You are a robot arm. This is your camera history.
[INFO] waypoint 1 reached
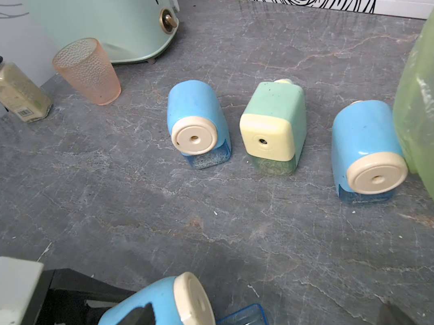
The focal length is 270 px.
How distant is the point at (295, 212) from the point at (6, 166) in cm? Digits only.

45.6

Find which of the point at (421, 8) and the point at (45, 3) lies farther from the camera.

point at (45, 3)

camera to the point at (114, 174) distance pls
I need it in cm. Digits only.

40.2

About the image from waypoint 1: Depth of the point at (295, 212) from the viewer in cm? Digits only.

28.0

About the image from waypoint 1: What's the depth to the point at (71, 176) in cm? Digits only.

42.8

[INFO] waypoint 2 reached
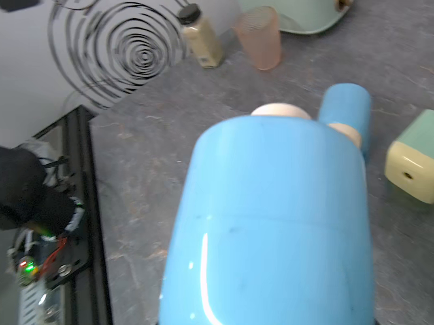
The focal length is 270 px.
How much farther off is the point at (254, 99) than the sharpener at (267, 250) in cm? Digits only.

41.5

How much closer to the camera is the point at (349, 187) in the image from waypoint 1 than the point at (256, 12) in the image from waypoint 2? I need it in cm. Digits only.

24.1

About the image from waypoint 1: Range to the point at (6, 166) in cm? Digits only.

48.8

